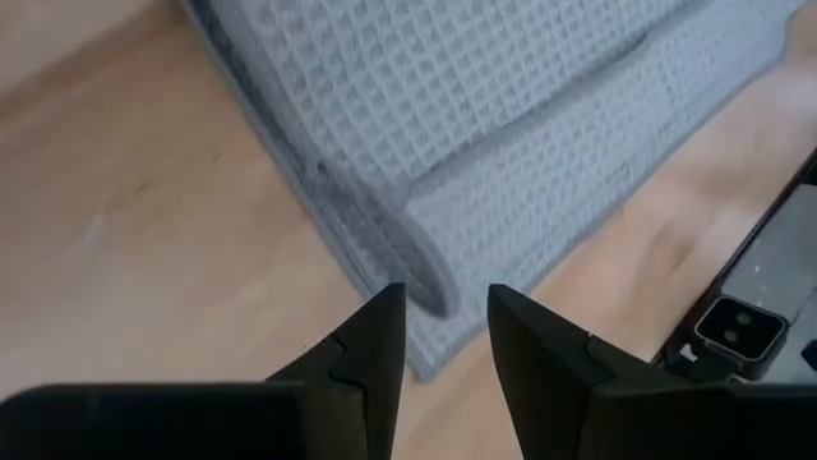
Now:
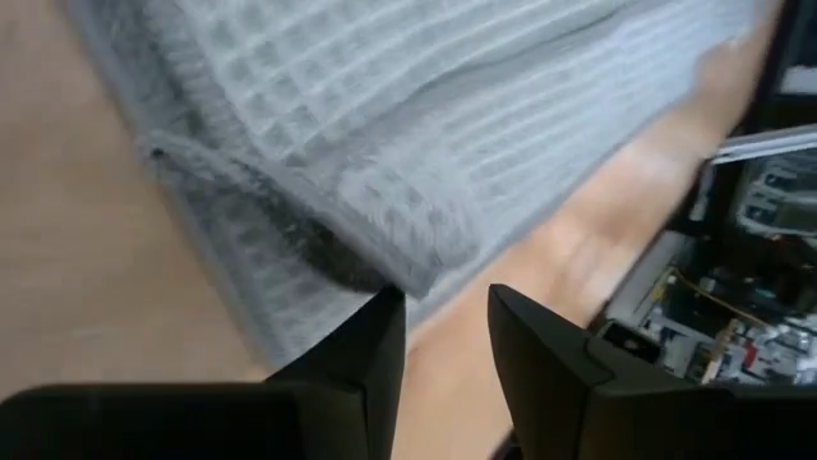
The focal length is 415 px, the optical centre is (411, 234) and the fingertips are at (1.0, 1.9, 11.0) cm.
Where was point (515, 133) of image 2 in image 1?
[557, 159]
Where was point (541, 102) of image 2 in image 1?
[582, 129]
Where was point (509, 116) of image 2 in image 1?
[550, 148]
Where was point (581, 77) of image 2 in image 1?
[618, 98]
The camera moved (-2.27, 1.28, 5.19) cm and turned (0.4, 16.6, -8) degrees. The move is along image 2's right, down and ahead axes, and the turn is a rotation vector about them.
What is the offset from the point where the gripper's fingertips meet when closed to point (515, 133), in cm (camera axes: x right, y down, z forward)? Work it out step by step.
In image 1: (557, 159)
Lens distortion: small
Without the rotation = (557, 159) rotated by (-0.4, -16.6, 8) degrees = (440, 178)
Disparity in x = 440 − 515 = -75 px
Pixels from centre = 440 − 411 = 29 px
Depth = (focal length × move right − pixels from centre × move ahead) / disparity = (415 × (-2.27) − 29 × 5.19) / (-75) = (-942.05 − 150.51) / (-75) = -1092.56 / (-75) = 14.6 cm
Right of the camera = (x − centre x) × depth / focal length = (515 − 411) × 14.6 / 415 = 3.7 cm
Down from the camera = (y − centre y) × depth / focal length = (133 − 234) × 14.6 / 415 = -3.6 cm
From the fingertips = (right, down, depth) − fingertips = (3.7, -3.6, 14.6) − (1.0, 1.9, 11.0) = (2.7, -5.5, 3.6) cm
Between the fingers? no
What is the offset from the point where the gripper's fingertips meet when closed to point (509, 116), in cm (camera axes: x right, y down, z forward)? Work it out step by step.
In image 1: (550, 148)
Lens distortion: small
Without the rotation = (550, 148) rotated by (-0.4, -16.6, 8) degrees = (435, 167)
Disparity in x = 435 − 509 = -74 px
Pixels from centre = 435 − 411 = 24 px
Depth = (focal length × move right − pixels from centre × move ahead) / disparity = (415 × (-2.27) − 24 × 5.19) / (-74) = (-942.05 − 124.56) / (-74) = -1066.61 / (-74) = 14.4 cm
Right of the camera = (x − centre x) × depth / focal length = (509 − 411) × 14.4 / 415 = 3.4 cm
Down from the camera = (y − centre y) × depth / focal length = (116 − 234) × 14.4 / 415 = -4.1 cm
From the fingertips = (right, down, depth) − fingertips = (3.4, -4.1, 14.4) − (1.0, 1.9, 11.0) = (2.4, -6.0, 3.4) cm
Between the fingers? no
